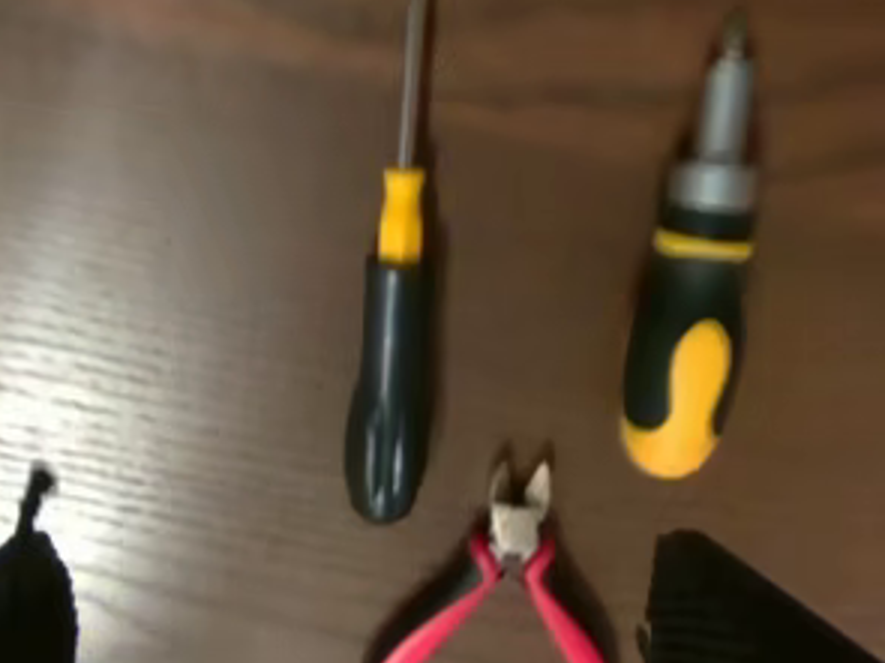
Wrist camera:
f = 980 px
### Give me a length estimate for the stubby yellow-and-black screwdriver at x=691, y=304. Round it. Don't use digits.
twelve centimetres

### Compared to 1 centimetre, is the stubby yellow-and-black screwdriver at x=691, y=304 wider? Write 1 for yes and 0 for no.
1

### How far is the slim black-and-yellow screwdriver at x=391, y=322 from the stubby yellow-and-black screwdriver at x=691, y=304? Round it. Don't use digits.
eight centimetres

### Where along the depth axis is the stubby yellow-and-black screwdriver at x=691, y=304, counting from the camera? Round it. Don't use digits.
twenty-five centimetres

